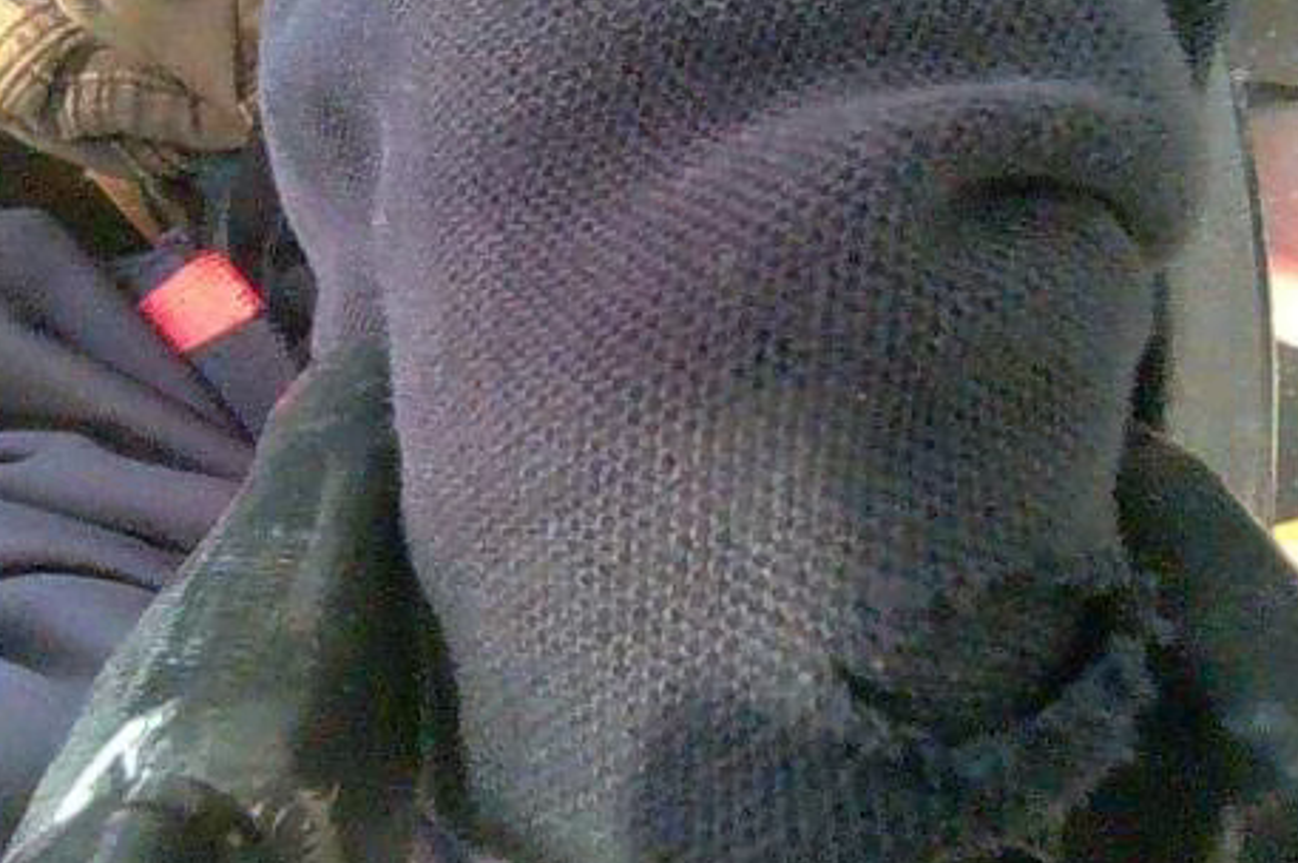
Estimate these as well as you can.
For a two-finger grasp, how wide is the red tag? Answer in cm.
1.9 centimetres.
